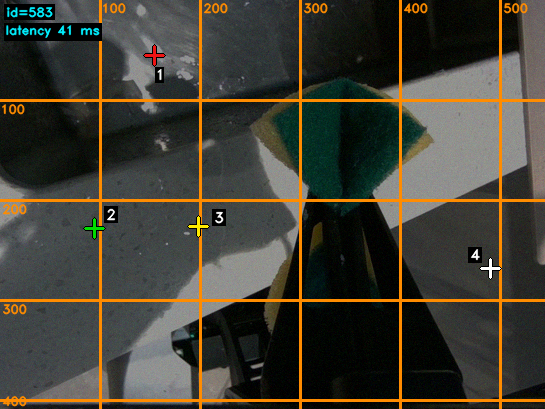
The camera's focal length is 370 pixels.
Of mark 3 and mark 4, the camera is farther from mark 4.
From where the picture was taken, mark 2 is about 194mm away.
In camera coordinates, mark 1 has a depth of 387mm.
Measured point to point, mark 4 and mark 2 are 590mm apart.
